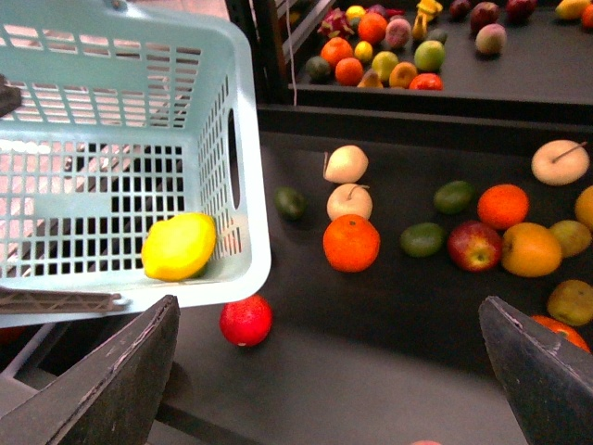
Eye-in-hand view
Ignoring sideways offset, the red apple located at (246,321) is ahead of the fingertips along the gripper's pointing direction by 11.6 in.
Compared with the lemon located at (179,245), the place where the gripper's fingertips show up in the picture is lower.
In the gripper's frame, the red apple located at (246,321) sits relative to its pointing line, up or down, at 11.5 in down.
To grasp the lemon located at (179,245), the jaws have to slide left.
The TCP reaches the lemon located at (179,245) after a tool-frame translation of 5.5 in left, 6.0 in down and 10.6 in forward.
